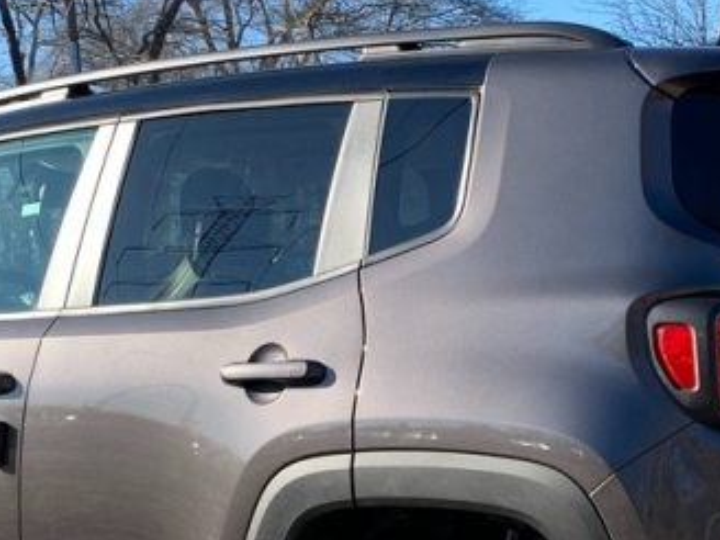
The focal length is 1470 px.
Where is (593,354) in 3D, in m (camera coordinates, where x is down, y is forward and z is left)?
(0.17, 2.95, -0.47)

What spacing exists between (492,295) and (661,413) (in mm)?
463

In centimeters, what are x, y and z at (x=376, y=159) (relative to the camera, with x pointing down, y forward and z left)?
(-26, 348, -4)

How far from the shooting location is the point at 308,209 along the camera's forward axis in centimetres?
354

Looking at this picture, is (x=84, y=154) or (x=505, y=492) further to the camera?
(x=84, y=154)

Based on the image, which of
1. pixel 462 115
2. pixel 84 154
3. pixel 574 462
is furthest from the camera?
pixel 84 154

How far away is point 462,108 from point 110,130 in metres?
1.09

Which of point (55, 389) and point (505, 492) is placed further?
point (55, 389)

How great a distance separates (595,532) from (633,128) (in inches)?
34.5

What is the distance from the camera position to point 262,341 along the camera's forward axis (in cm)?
341

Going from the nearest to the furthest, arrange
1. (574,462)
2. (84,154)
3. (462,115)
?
(574,462) < (462,115) < (84,154)

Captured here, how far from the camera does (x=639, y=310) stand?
9.65 feet

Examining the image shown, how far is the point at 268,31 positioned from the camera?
3750cm

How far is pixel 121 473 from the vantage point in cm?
357

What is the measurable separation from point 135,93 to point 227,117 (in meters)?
0.39

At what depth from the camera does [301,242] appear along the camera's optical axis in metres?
3.52

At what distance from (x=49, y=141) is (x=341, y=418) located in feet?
4.75

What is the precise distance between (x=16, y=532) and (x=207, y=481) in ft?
2.18

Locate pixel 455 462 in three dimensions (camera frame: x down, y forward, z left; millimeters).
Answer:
(399, 3046, -198)

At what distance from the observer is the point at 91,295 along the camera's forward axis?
12.7 feet

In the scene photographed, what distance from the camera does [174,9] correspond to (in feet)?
126

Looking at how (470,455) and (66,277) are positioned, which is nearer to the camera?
(470,455)

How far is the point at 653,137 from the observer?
316 cm
